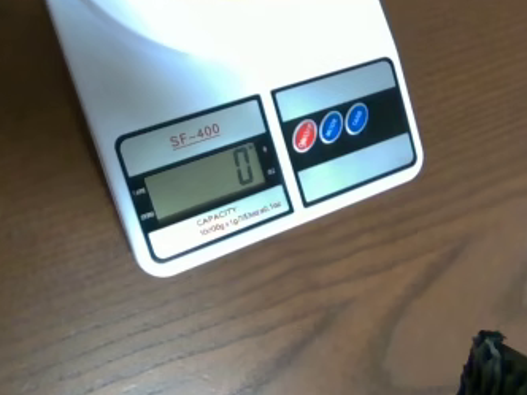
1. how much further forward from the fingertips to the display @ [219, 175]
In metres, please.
About 0.132 m.
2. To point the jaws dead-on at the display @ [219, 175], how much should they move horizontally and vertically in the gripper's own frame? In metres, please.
It's 0.001 m right and 0.021 m down.
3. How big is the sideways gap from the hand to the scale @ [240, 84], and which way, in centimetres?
About 1.0 cm right.
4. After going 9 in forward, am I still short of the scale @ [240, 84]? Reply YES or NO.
NO
